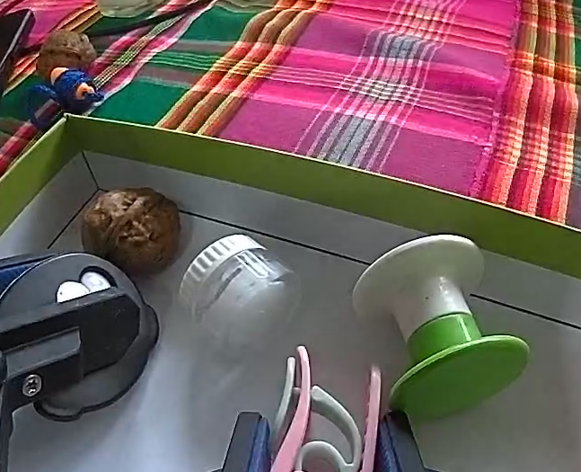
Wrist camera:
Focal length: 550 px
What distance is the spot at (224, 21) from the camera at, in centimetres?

27.8cm.

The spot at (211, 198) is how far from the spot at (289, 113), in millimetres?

Roughly 62mm in a straight line.

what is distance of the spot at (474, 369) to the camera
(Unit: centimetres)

It's about 11.0cm away.

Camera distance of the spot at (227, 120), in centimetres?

Somewhere near 21.7cm.

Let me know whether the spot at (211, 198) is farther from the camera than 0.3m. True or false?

false

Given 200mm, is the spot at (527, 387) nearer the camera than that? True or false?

true

